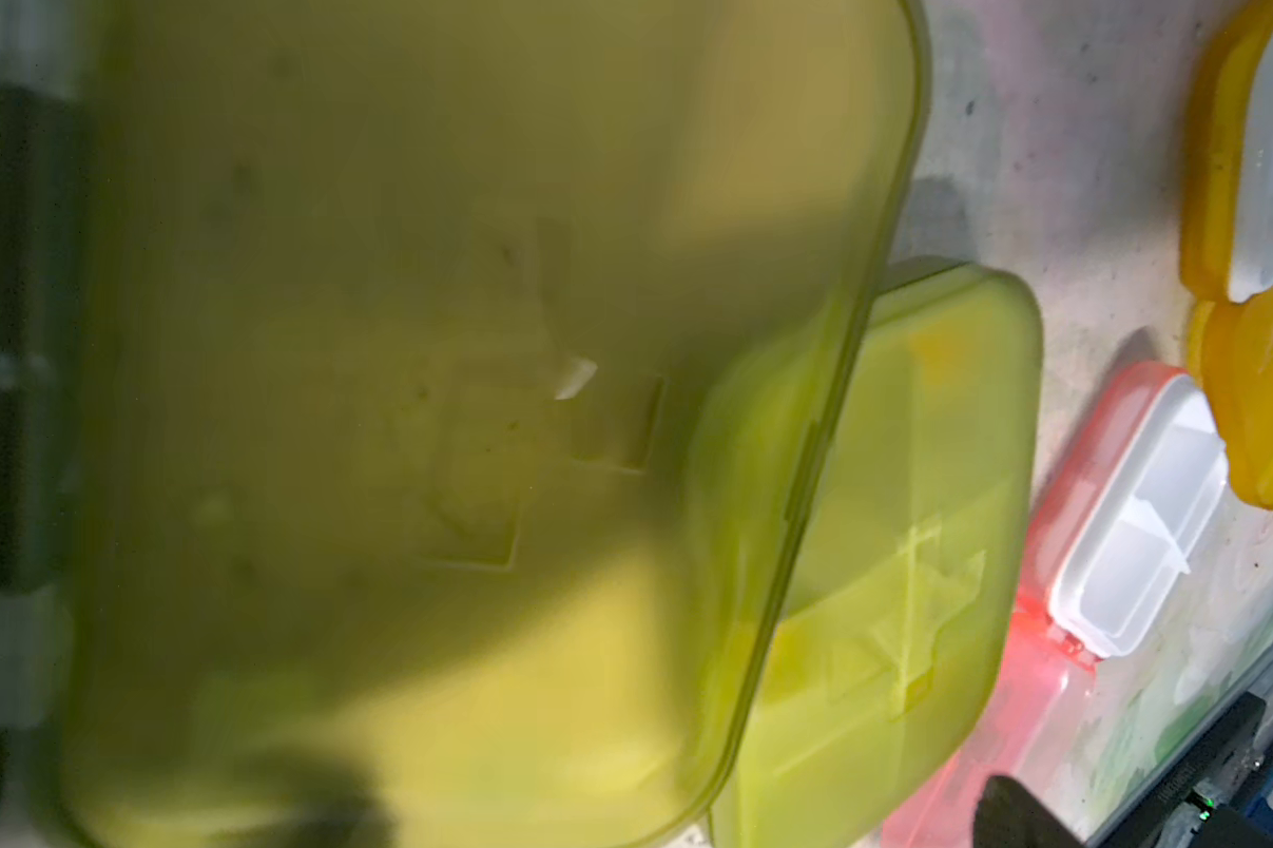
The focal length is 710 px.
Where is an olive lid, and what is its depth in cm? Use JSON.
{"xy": [461, 149], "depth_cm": 7.5}
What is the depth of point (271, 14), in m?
0.063
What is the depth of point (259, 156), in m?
0.066
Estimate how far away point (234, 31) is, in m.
0.062
